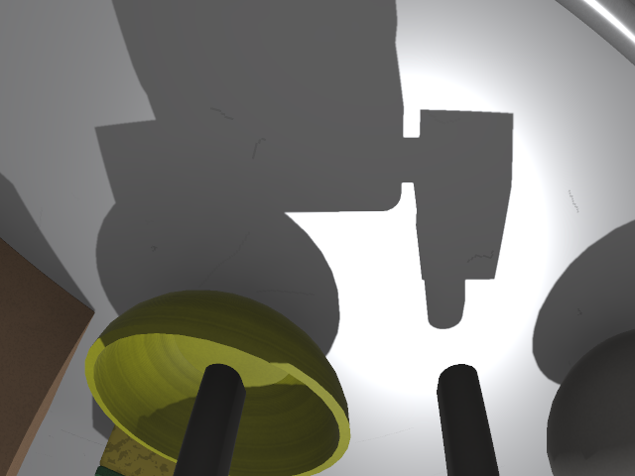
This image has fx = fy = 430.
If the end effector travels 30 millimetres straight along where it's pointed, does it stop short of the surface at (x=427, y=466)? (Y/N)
N
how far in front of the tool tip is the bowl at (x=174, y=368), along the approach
13 millimetres
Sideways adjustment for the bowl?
left 60 millimetres
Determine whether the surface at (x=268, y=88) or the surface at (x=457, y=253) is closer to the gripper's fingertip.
the surface at (x=457, y=253)
